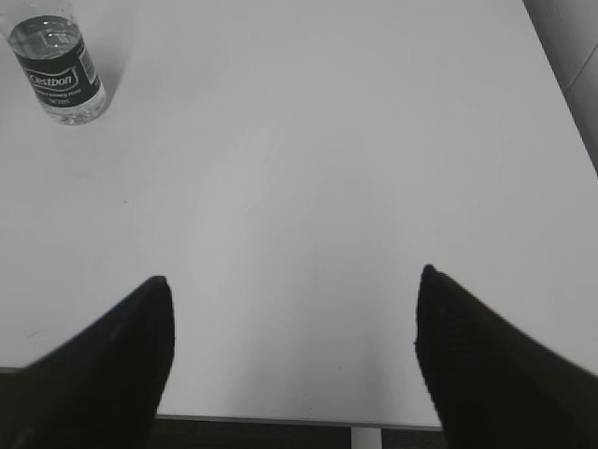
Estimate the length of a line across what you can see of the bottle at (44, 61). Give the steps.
Physical size ≈ 5.4 cm
Edge pixels: (23, 70), (84, 46)
Apparent size = √((84 - 23)² + (70 - 46)²) = 66 px
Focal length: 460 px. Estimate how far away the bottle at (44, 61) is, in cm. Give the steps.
Depth = focal length · physical size / apparent size = 460 · 5.4 / 66 = 37.6 cm
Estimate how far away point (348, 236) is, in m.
0.39
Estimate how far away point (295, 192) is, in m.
0.41
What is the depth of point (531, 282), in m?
0.37
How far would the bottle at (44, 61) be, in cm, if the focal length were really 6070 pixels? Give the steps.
Depth = focal length · physical size / apparent size = 6070 · 5.4 / 66 = 496.6 cm
